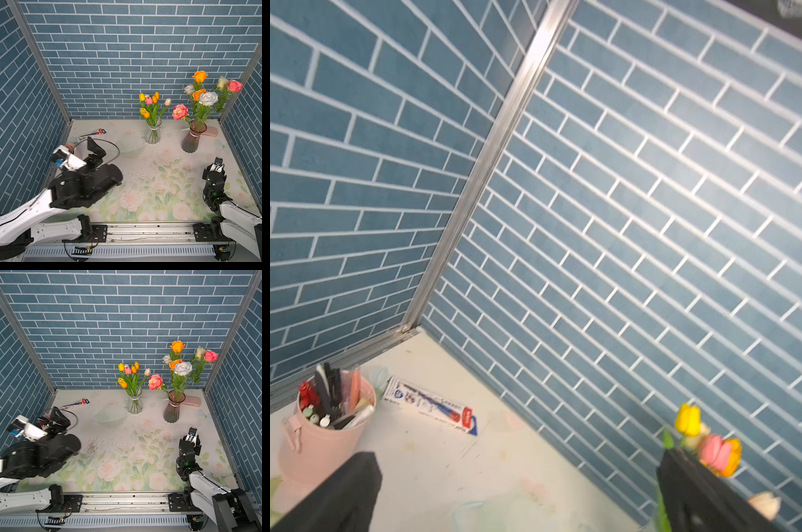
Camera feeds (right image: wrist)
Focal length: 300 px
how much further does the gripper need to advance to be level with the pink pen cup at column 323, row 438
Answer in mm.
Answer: Approximately 182 millimeters.
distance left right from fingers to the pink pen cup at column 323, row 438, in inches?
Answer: Left 9.3 inches.
